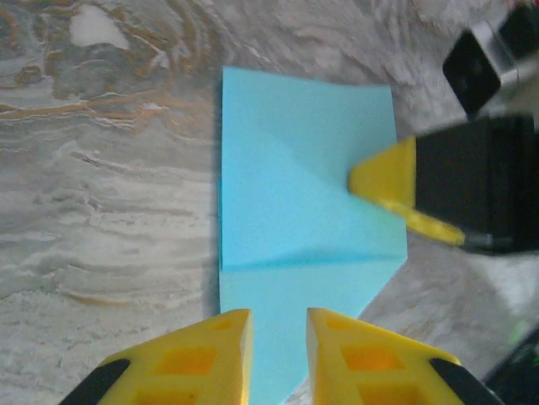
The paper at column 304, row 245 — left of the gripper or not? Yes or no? No.
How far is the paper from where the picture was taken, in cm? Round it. Roughly 18 cm.
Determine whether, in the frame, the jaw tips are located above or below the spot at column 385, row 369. Above.
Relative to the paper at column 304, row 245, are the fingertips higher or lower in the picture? Lower.
